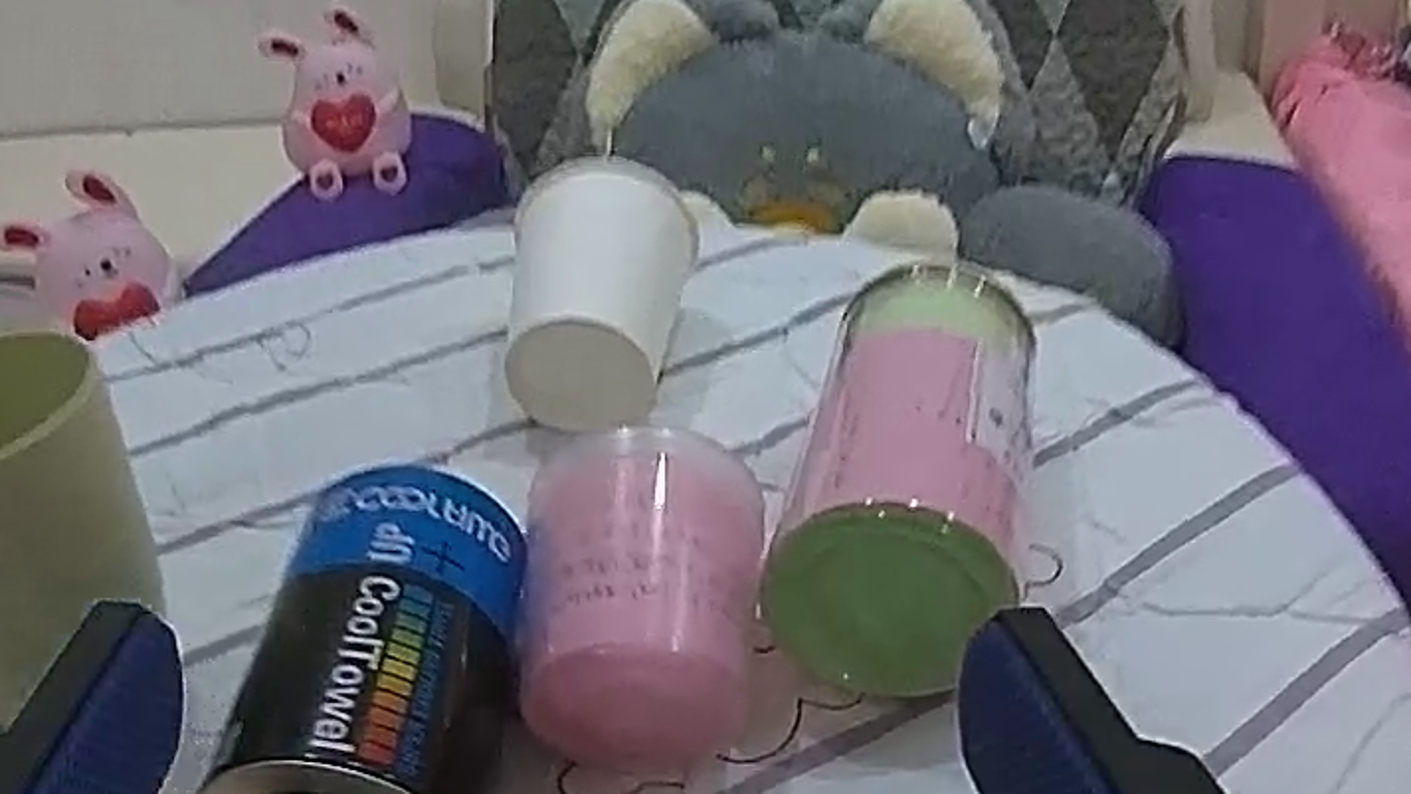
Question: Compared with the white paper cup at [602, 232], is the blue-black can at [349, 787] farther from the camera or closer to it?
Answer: closer

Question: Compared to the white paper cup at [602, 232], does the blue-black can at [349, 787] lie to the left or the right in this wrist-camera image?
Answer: left

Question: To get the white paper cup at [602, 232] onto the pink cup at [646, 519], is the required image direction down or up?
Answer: down

